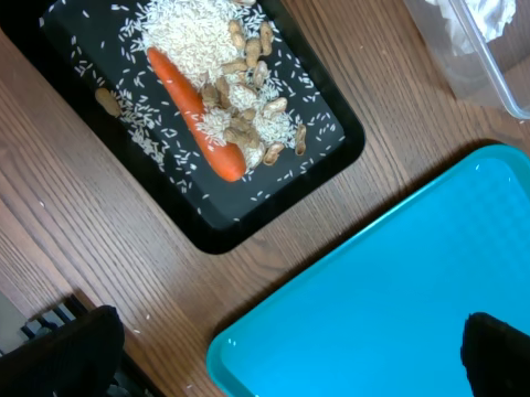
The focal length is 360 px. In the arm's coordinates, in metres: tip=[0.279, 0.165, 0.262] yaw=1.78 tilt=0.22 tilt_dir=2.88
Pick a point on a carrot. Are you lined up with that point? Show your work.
Carrot: at (224, 158)
Going straight down, the gripper lands at: (265, 164)
Error right in the image ≈ -0.037 m
Error up in the image ≈ 0.010 m
Image right, in the arm's axes = (cos(yaw), sin(yaw)) = (cos(1.78), sin(1.78)) = (-0.208, 0.978)
Image up, in the arm's axes = (-sin(yaw), cos(yaw)) = (-0.978, -0.208)
Move = error right * image right + error up * image up = -0.037 * (-0.208, 0.978) + 0.010 * (-0.978, -0.208) = (-0.002, -0.038) m
New position = tip + move = (0.279, 0.165) + (-0.002, -0.038) = (0.277, 0.127) m
Length of the move = sqrt((-0.002)^2 + (-0.038)^2) = 0.038 m
Lined up (within 0.02 m)? 0.038 >= 0.02, so no
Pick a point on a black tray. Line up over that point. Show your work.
Black tray: at (218, 220)
Going straight down, the gripper lands at: (265, 164)
Error right in the image ≈ -0.048 m
Error up in the image ≈ -0.057 m
Image right, in the arm's axes = (cos(yaw), sin(yaw)) = (cos(1.78), sin(1.78)) = (-0.208, 0.978)
Image up, in the arm's axes = (-sin(yaw), cos(yaw)) = (-0.978, -0.208)
Move = error right * image right + error up * image up = -0.048 * (-0.208, 0.978) + (-0.057) * (-0.978, -0.208) = (0.066, -0.035) m
New position = tip + move = (0.279, 0.165) + (0.066, -0.035) = (0.345, 0.130) m
Length of the move = sqrt(0.066^2 + (-0.035)^2) = 0.075 m
Lined up to begin with (within 0.02 m)? 0.075 >= 0.02, so no
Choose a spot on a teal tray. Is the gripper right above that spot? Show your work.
Teal tray: at (470, 251)
Going straight down, the gripper lands at: (265, 164)
Error right in the image ≈ 0.227 m
Error up in the image ≈ -0.099 m
Image right, in the arm's axes = (cos(yaw), sin(yaw)) = (cos(1.78), sin(1.78)) = (-0.208, 0.978)
Image up, in the arm's axes = (-sin(yaw), cos(yaw)) = (-0.978, -0.208)
Move = error right * image right + error up * image up = 0.227 * (-0.208, 0.978) + (-0.099) * (-0.978, -0.208) = (0.050, 0.243) m
New position = tip + move = (0.279, 0.165) + (0.050, 0.243) = (0.329, 0.408) m
Length of the move = sqrt(0.050^2 + 0.243^2) = 0.248 m
Lined up (within 0.02 m)? 0.248 >= 0.02, so no
